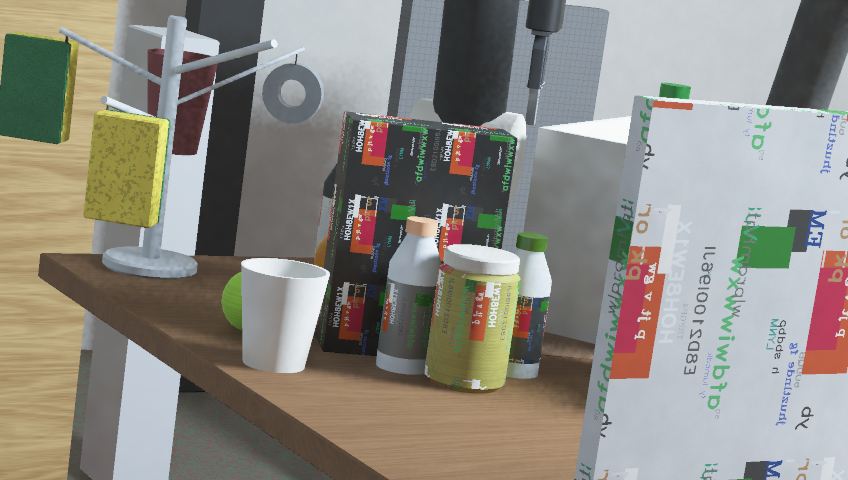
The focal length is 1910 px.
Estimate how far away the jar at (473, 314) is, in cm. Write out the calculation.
Real size: about 13.8 cm
Opposite edges: (462, 391), (483, 246)
Size in pixels = sqrt((483 - 462)^2 + (391 - 246)^2) = 147 px
Distance from the camera = focal length * real size / size in pixels = 1910 * 13.8 / 147 = 179.3 cm
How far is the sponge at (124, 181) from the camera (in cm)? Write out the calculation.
Real size: about 11.6 cm
Opposite edges: (120, 223), (132, 113)
Size in pixels = sqrt((132 - 120)^2 + (223 - 113)^2) = 111 px
Distance from the camera = focal length * real size / size in pixels = 1910 * 11.6 / 111 = 199.6 cm
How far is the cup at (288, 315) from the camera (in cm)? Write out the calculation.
Real size: about 7.0 cm
Opposite edges: (242, 315), (318, 315)
Size in pixels = 318 - 242 = 76 px
Distance from the camera = focal length * real size / size in pixels = 1910 * 7.0 / 76 = 175.9 cm
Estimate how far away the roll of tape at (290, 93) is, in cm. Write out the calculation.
Real size: about 7.0 cm
Opposite edges: (265, 106), (320, 79)
Size in pixels = sqrt((320 - 265)^2 + (106 - 79)^2) = 61 px
Distance from the camera = focal length * real size / size in pixels = 1910 * 7.0 / 61 = 219.2 cm
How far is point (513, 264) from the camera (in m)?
1.79
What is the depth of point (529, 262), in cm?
187.0
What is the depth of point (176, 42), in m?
2.09
